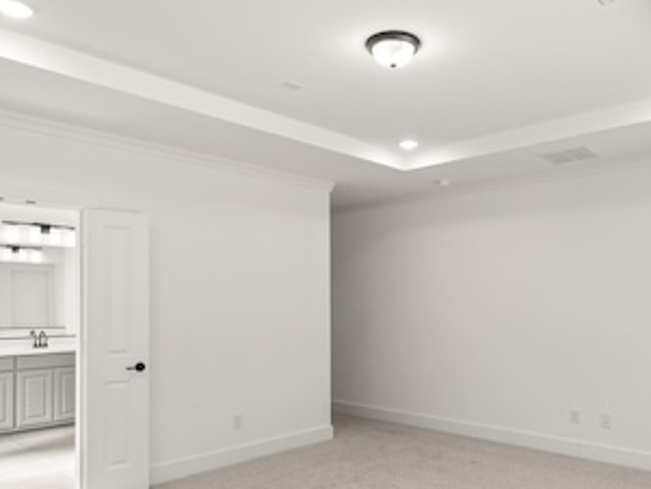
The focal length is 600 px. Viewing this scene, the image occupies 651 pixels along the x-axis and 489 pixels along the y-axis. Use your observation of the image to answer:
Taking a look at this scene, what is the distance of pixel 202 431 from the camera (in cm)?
509

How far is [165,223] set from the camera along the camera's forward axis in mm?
5039

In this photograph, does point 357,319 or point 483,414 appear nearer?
point 483,414

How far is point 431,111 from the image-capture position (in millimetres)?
4487

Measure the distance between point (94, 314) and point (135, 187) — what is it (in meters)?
1.04

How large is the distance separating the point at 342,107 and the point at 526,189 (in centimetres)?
236

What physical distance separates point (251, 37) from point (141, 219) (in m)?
1.97

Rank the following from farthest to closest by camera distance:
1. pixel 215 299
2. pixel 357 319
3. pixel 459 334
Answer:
pixel 357 319 → pixel 459 334 → pixel 215 299

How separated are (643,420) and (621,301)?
1.04 meters

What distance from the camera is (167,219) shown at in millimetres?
5052

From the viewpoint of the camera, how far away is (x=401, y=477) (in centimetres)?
471

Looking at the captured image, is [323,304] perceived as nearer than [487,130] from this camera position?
No

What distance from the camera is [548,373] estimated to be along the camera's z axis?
5.50m

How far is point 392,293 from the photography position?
280 inches

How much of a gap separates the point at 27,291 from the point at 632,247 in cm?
646

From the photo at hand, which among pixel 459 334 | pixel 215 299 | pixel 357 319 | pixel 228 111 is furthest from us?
pixel 357 319

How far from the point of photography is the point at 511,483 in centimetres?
445

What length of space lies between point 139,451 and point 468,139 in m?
3.66

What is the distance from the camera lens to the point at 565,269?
545 centimetres

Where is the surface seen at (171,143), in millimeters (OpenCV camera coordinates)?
(-1175, -769, 4956)

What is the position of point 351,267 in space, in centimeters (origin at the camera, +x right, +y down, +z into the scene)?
(37, 31, 767)

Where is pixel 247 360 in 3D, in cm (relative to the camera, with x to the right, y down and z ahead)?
(-68, 107, 550)
